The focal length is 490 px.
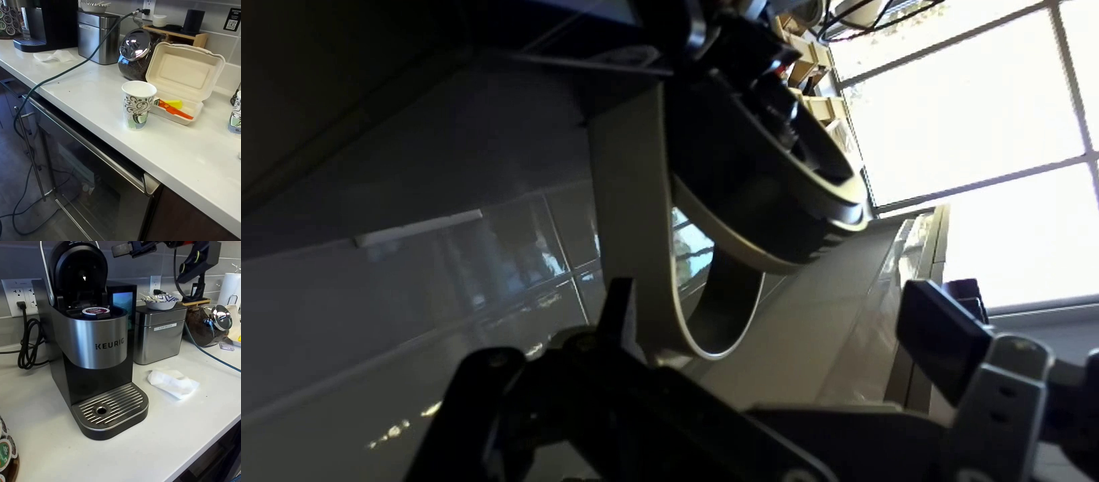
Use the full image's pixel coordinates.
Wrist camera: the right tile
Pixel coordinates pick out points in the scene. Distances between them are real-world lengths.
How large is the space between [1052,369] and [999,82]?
3.350 metres

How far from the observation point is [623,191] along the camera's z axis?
18.1cm

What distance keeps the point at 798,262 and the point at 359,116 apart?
14.9 cm

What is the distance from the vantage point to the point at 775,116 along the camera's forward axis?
207 millimetres

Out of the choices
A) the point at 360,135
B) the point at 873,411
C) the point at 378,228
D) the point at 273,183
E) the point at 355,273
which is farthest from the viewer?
the point at 355,273

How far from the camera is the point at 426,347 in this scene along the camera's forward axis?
42.7cm

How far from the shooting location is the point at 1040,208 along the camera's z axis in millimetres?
2822

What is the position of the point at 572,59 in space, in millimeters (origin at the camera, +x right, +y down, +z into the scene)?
(-24, -44, 119)

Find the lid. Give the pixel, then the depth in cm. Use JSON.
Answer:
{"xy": [751, 180], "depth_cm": 17.0}

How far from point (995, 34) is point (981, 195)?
36.00 inches

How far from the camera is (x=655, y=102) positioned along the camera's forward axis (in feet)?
0.546

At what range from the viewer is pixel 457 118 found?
0.428 ft

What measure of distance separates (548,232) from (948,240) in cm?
74.3

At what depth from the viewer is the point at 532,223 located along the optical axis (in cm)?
55.6

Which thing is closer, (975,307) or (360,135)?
(360,135)

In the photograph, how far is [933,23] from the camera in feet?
9.451

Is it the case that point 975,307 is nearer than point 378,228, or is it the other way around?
point 378,228

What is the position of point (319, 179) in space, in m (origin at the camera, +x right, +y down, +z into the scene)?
(-0.103, -0.019, 0.144)
